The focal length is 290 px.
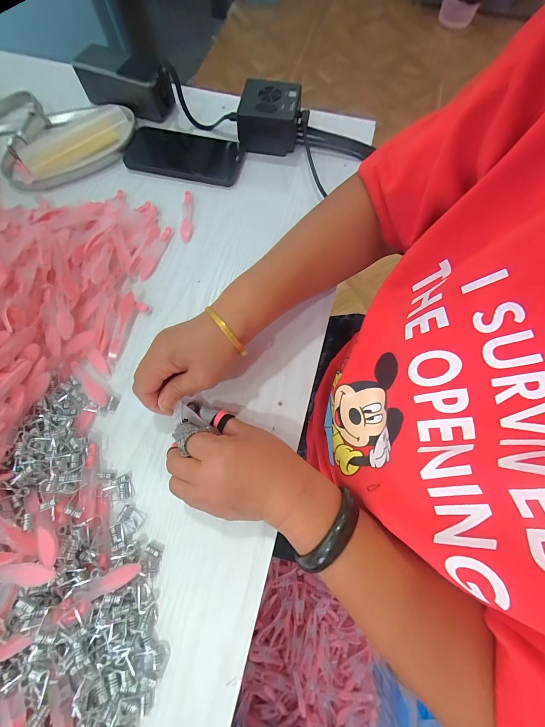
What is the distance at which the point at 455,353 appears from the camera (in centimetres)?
20.6

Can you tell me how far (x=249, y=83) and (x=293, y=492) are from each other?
51.7 cm

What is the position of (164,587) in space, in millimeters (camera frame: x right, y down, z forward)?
(-95, 197, 256)

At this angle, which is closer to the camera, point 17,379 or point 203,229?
point 17,379

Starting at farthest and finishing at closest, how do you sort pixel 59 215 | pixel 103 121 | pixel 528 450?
pixel 103 121
pixel 59 215
pixel 528 450

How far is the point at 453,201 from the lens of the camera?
0.220m

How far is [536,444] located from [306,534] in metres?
0.159

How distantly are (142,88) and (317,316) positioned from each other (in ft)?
1.300

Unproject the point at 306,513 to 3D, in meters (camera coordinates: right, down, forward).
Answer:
(0.026, 0.116, 0.228)

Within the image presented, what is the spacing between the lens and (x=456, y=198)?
0.217 metres

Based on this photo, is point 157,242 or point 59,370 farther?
point 157,242

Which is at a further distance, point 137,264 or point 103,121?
point 103,121

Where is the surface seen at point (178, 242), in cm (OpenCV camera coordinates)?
(-11.9, -15.1, 36.5)

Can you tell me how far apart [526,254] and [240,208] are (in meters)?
0.332

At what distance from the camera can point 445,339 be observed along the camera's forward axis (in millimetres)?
210

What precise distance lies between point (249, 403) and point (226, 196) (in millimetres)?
286

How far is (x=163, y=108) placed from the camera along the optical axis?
1.398 feet

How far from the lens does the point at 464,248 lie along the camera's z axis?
20.9 cm

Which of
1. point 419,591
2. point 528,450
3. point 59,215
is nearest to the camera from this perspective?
point 528,450

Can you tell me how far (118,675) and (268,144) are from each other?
0.587 meters

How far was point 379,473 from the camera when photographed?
25.0 cm

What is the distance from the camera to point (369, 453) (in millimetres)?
271

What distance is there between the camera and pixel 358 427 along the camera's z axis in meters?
0.280
